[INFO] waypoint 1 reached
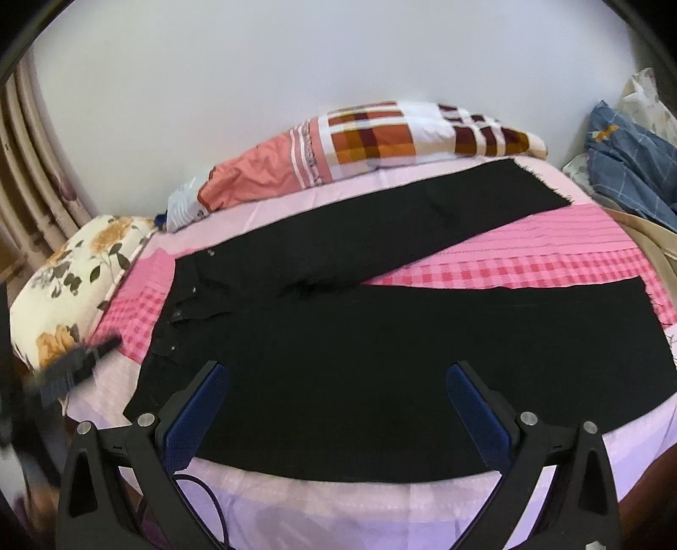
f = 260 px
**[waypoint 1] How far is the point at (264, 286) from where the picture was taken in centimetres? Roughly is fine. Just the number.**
33

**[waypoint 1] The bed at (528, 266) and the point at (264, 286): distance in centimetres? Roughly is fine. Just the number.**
34

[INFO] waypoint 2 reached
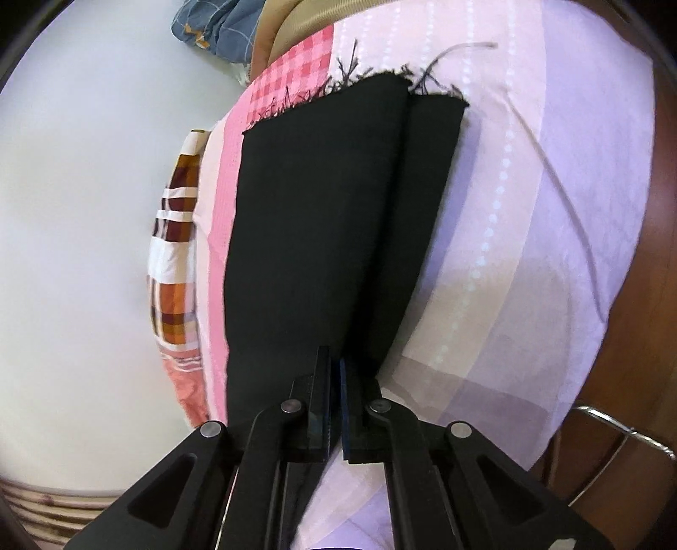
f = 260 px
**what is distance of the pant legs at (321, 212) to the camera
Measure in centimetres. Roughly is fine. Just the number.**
12

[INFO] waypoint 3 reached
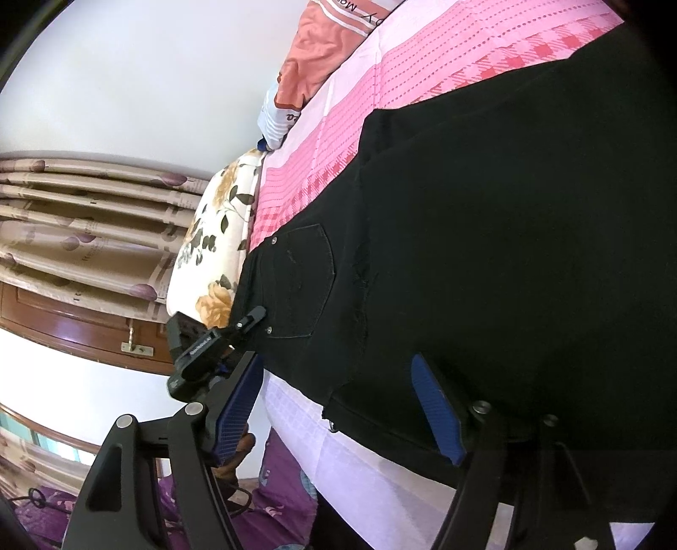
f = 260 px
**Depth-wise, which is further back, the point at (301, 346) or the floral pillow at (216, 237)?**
floral pillow at (216, 237)

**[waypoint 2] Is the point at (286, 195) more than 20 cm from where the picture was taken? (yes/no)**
no

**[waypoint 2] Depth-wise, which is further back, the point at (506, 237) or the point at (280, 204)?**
point at (280, 204)

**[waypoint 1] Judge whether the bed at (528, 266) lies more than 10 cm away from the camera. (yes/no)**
yes

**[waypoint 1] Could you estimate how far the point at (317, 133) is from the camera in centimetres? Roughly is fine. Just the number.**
47

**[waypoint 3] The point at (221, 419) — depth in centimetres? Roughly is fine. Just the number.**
7

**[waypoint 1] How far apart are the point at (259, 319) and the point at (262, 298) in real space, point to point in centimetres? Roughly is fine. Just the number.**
3

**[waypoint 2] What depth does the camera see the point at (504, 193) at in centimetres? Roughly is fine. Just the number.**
7

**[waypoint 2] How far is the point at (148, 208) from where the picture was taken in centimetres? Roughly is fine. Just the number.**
52

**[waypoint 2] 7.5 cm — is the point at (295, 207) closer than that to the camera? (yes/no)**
no

